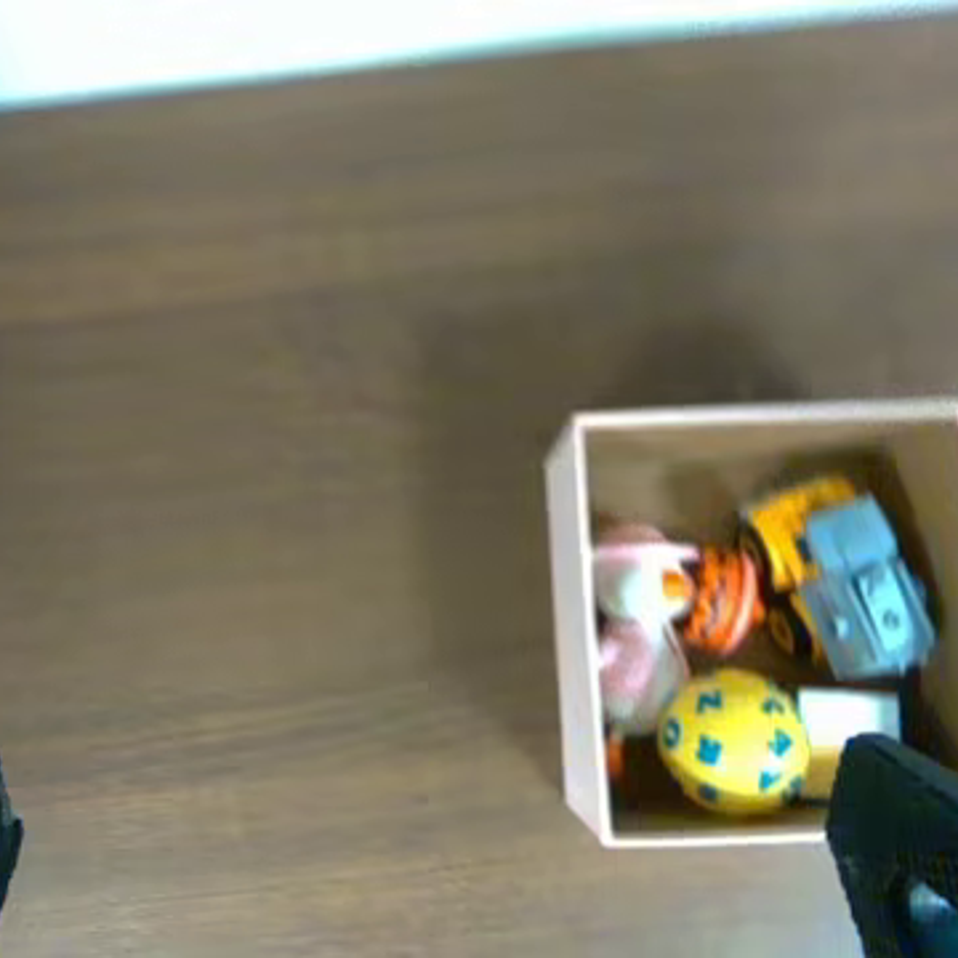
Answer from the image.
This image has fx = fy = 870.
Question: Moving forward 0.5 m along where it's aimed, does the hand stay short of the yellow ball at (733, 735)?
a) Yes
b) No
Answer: b)

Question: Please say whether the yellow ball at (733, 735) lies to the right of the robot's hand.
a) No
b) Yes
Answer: b)

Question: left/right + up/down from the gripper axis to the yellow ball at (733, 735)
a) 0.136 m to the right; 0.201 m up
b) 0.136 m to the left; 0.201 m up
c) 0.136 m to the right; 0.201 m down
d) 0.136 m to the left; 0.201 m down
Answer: c)

